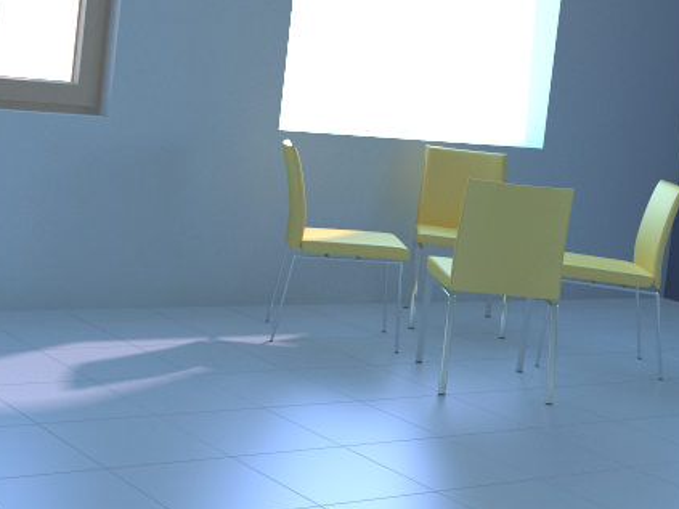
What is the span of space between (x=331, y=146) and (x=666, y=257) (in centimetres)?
222

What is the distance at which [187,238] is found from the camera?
5.50m

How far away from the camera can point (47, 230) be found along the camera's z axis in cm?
515

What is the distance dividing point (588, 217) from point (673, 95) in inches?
31.4

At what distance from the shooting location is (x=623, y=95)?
681cm

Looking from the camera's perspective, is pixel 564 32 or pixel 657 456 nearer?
pixel 657 456

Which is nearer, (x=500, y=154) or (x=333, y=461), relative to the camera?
(x=333, y=461)

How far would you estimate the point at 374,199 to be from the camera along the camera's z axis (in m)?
6.02

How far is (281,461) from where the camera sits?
3.66m

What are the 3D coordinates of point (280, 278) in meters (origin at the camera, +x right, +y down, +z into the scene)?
(-0.22, 0.09, 5.42)

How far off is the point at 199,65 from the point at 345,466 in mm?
2190

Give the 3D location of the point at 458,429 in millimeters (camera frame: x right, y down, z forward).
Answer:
(344, 504, 4179)

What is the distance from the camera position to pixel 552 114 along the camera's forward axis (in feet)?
21.5

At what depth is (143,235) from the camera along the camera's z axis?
17.7ft

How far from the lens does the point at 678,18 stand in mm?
6946

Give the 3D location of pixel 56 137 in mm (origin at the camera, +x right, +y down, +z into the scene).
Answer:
(-1015, -421, 5098)

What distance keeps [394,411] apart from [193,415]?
0.64 meters

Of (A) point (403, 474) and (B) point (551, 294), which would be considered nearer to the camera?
(A) point (403, 474)

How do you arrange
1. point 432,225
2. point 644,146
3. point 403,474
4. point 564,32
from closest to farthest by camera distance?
1. point 403,474
2. point 432,225
3. point 564,32
4. point 644,146

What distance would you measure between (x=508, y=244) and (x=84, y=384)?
139 cm

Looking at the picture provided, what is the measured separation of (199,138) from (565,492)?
92.0 inches

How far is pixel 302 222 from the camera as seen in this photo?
16.6 feet

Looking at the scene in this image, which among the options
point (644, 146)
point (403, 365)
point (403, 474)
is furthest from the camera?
point (644, 146)
